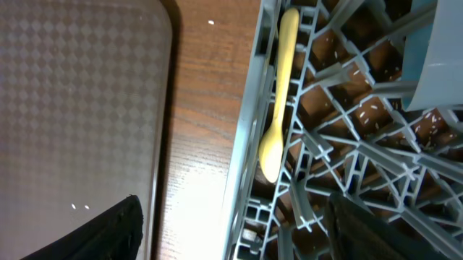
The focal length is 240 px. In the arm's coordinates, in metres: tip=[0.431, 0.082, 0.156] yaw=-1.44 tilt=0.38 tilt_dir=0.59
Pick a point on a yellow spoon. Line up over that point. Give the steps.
Yellow spoon: pixel (278, 94)
Going straight down, the gripper lands at: (247, 168)
Error right in the picture ≈ 0.022 m
Error up in the picture ≈ 0.056 m
Picture right, in the arm's axes = (cos(yaw), sin(yaw)) = (cos(-1.44), sin(-1.44)) = (0.130, -0.991)
Picture up, in the arm's axes = (-sin(yaw), cos(yaw)) = (0.991, 0.130)
Move = error right × picture right + error up × picture up = 0.022 × (0.130, -0.991) + 0.056 × (0.991, 0.130) = (0.058, -0.015) m
New position = tip + move = (0.431, 0.082) + (0.058, -0.015) = (0.489, 0.067) m
Length of the move = √(0.058² + (-0.015)²) = 0.060 m
Lined up already (within 0.02 m)? 0.060 ≥ 0.02, so no
